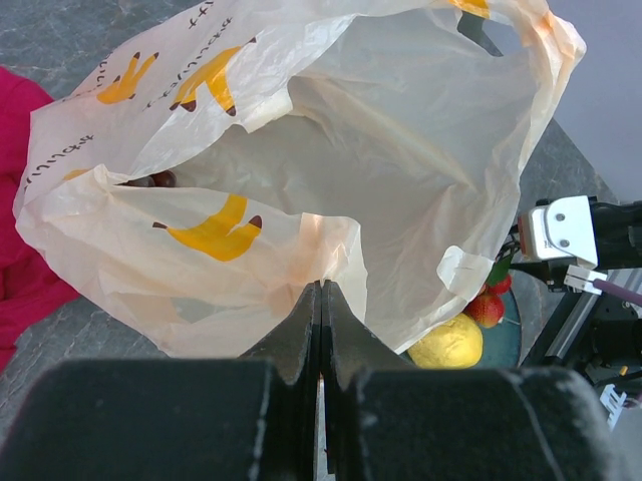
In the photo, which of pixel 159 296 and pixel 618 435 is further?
pixel 618 435

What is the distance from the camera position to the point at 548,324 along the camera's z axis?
0.555 meters

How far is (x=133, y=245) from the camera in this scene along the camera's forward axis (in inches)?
7.85

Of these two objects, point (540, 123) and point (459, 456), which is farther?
point (540, 123)

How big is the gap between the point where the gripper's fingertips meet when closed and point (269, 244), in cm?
4.0

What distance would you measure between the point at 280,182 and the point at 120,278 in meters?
0.255

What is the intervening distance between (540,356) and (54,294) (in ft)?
1.904

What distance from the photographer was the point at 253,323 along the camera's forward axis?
7.53 inches

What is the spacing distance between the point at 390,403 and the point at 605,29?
0.769 meters

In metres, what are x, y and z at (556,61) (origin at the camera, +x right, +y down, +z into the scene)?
(0.145, -0.114, 0.246)

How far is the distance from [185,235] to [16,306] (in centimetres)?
23.1

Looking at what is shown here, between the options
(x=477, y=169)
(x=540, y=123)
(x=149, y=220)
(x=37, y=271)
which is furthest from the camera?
(x=37, y=271)

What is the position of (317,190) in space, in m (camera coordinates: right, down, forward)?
(-0.010, -0.056, 0.435)

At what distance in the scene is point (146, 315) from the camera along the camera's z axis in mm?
215

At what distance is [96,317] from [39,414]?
376 mm

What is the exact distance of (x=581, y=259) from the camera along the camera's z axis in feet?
0.964

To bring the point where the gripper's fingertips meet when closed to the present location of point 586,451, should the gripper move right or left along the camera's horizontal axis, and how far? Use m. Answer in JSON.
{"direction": "right", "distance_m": 0.021}

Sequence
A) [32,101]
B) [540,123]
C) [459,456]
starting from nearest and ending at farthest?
[459,456], [540,123], [32,101]

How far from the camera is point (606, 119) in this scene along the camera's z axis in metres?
0.652

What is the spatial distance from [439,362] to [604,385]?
0.333 metres

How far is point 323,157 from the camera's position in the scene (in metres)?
0.441

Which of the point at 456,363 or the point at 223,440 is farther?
the point at 456,363

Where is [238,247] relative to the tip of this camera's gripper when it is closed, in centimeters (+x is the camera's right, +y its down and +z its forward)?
(-3.9, -1.6, 3.4)

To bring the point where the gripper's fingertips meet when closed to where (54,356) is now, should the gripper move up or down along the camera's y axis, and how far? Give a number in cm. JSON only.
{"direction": "down", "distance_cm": 8.0}

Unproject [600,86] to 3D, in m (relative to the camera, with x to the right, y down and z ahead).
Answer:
(0.445, -0.253, 0.631)

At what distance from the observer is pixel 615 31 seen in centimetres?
58.1

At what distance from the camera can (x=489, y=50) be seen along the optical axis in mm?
671
